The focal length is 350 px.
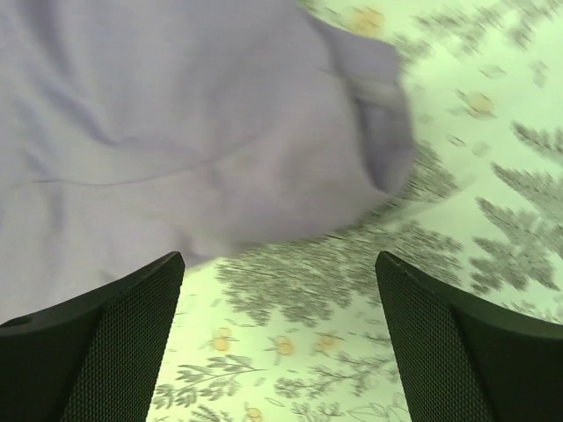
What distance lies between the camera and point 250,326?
0.23 m

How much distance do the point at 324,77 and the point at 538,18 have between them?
0.307ft

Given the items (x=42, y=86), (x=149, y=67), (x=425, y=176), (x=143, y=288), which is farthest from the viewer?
(x=42, y=86)

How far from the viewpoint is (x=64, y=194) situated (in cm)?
24.4

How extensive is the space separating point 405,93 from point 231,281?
0.493ft

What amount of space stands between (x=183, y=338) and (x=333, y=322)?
0.372 ft

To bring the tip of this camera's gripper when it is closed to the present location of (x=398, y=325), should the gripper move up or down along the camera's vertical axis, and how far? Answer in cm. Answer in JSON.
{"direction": "down", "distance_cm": 2.0}

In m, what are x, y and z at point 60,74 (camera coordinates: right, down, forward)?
(-0.141, -0.090, 0.217)

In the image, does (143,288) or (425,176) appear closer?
(143,288)

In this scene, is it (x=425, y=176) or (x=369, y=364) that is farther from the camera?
(x=369, y=364)

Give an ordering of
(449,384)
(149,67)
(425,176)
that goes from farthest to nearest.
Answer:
(149,67), (425,176), (449,384)

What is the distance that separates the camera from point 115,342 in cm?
9.0

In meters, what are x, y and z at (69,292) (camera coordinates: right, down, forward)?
(-0.167, 0.061, 0.269)

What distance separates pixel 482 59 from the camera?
155 millimetres

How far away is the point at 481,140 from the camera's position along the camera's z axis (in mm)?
164

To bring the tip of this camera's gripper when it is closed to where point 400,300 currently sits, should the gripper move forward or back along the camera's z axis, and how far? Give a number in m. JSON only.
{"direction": "back", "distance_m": 0.031}

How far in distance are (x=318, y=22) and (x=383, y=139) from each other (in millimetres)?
66

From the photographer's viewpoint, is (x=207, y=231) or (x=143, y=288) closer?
(x=143, y=288)

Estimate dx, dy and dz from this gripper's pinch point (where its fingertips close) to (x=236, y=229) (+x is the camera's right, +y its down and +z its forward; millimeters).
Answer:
(-27, -10, 64)

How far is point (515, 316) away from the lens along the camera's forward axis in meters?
0.08

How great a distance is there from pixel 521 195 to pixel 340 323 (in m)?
0.12

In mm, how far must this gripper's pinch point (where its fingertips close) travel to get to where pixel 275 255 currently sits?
62

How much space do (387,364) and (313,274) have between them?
0.238 ft

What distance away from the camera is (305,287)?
0.695 ft

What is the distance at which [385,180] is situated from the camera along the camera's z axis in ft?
0.59

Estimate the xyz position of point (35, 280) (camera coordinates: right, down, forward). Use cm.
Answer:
(-19.9, 5.3, 27.6)

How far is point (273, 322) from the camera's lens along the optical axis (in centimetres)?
22.5
